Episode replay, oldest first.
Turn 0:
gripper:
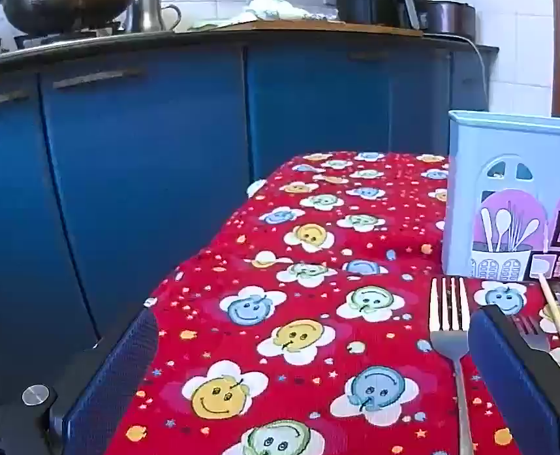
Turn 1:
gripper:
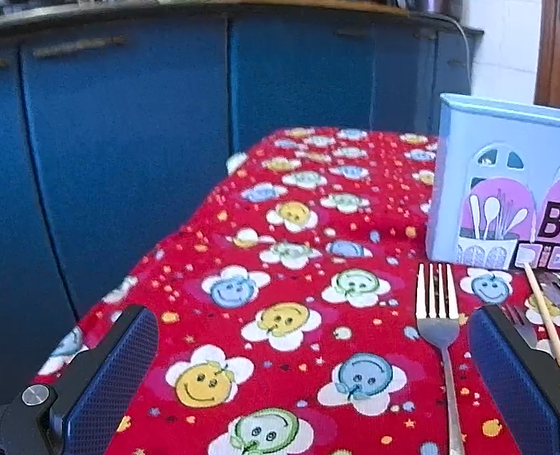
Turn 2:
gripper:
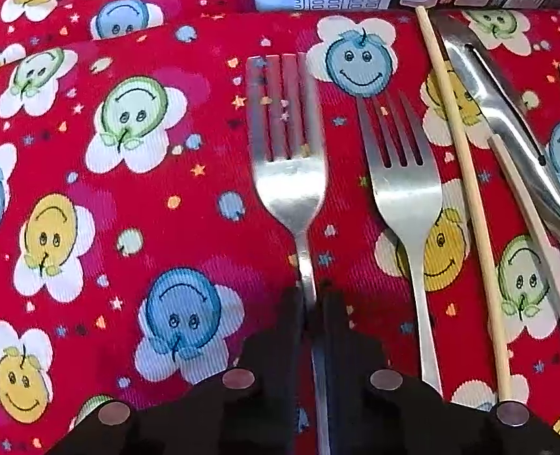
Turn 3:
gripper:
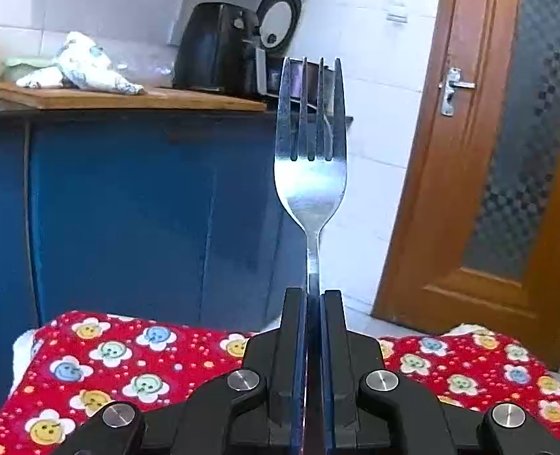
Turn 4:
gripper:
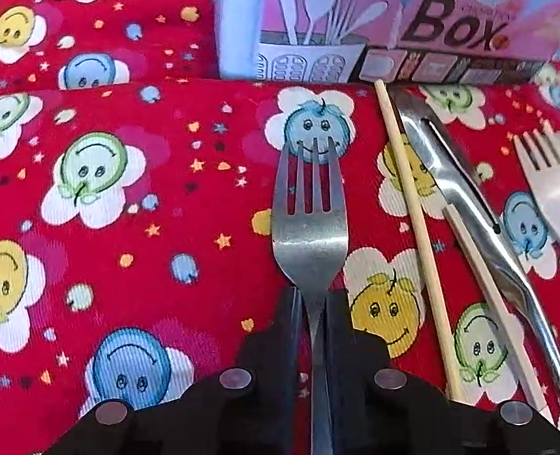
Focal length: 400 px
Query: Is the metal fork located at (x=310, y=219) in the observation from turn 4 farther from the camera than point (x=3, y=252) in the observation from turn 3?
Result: no
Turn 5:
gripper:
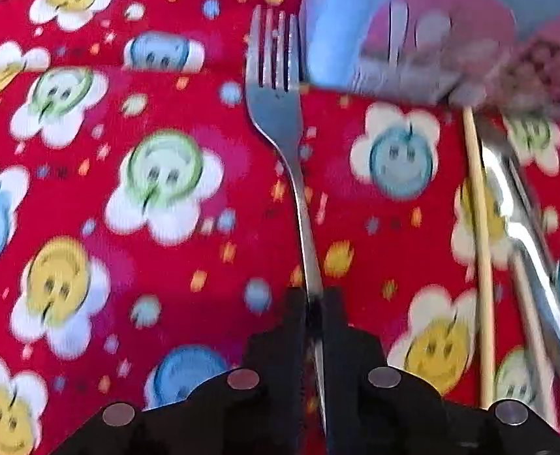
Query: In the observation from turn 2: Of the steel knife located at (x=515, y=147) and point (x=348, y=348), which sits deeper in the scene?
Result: steel knife located at (x=515, y=147)
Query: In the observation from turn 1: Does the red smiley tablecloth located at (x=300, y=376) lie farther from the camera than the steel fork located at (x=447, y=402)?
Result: yes
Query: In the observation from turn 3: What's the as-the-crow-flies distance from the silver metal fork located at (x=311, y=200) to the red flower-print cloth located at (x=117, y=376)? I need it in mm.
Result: 301
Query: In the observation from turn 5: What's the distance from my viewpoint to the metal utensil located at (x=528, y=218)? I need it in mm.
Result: 142
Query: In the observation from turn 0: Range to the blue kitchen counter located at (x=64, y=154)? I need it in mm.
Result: 559
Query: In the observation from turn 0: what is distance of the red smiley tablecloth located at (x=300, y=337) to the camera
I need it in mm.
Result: 219
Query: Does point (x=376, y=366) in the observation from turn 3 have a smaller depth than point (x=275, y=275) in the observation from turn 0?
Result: yes
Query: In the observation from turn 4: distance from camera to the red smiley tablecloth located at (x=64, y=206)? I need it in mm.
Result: 129
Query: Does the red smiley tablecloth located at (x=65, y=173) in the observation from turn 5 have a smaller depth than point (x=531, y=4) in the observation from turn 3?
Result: yes
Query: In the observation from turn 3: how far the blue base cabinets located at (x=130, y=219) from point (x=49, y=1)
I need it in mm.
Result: 676
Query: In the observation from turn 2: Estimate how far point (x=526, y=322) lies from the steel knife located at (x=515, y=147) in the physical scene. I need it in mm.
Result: 66
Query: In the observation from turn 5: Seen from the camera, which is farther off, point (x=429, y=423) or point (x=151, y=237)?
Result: point (x=151, y=237)
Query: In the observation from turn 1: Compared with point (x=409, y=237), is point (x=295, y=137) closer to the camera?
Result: no
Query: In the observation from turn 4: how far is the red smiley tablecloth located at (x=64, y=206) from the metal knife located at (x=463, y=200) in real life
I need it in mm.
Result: 149
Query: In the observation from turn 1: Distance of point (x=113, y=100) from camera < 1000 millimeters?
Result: yes
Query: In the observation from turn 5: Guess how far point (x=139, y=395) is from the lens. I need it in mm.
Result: 119
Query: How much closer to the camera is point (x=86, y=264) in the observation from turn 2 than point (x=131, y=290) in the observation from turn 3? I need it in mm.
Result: 652
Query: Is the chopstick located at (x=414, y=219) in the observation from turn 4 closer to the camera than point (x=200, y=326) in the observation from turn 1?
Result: yes
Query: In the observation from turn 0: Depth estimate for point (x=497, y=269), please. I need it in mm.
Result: 251
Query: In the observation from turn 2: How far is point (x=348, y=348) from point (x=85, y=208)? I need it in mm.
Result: 100
